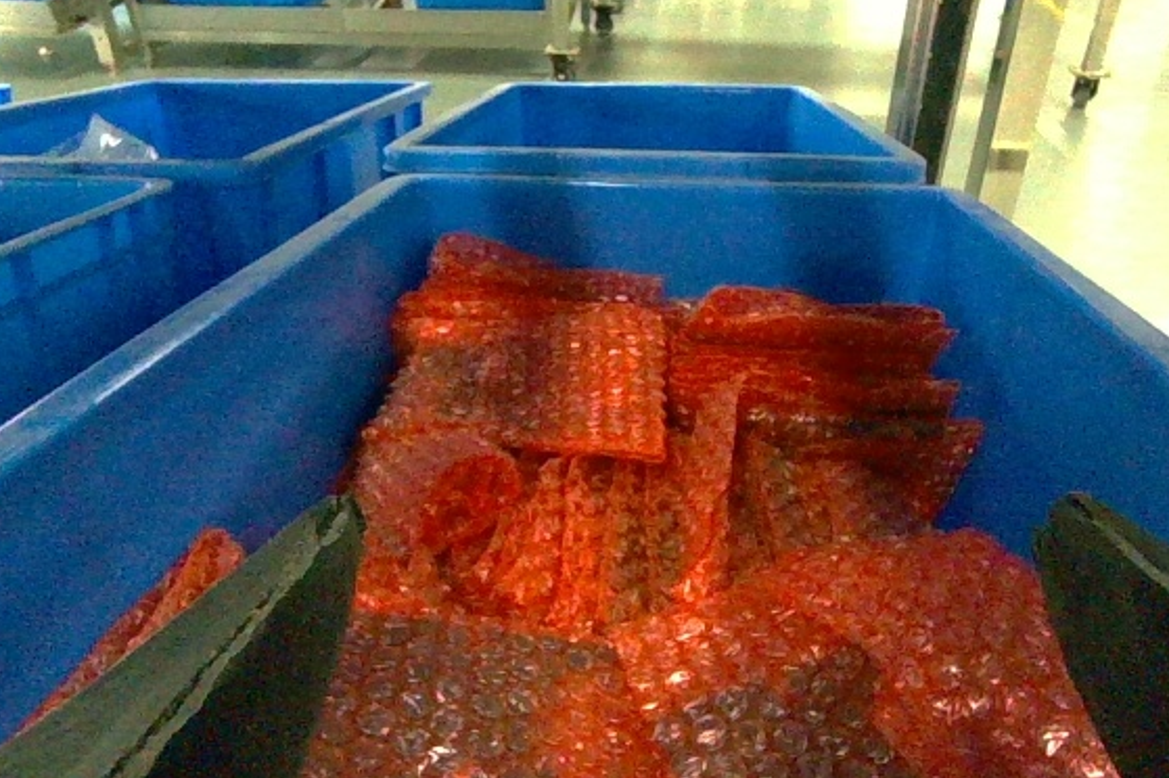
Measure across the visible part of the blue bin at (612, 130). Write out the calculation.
True size ≈ 35.0 cm
Endpoints: (421, 128), (881, 135)
Apparent size = √((881 − 421)² + (135 − 128)²) = 460 px
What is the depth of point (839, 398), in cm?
41.7
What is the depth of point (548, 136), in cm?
96.5
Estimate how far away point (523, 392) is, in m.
0.40
